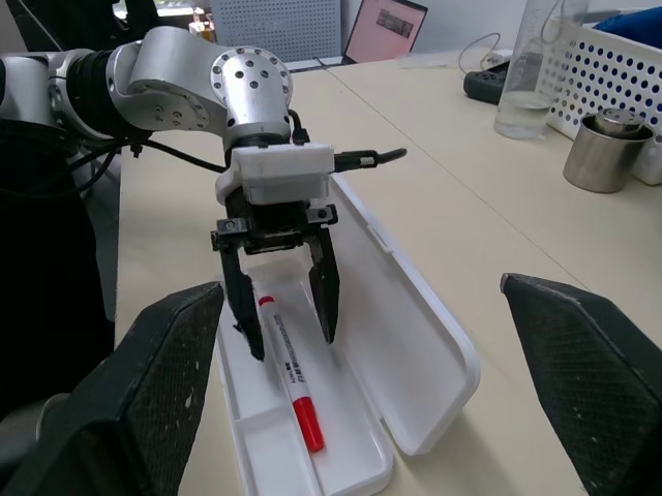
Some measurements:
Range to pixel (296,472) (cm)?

24.1 centimetres.

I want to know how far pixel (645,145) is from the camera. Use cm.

46.4 centimetres.

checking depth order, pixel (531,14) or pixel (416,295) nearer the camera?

Pixel (416,295).

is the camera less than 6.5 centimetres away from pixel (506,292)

No.

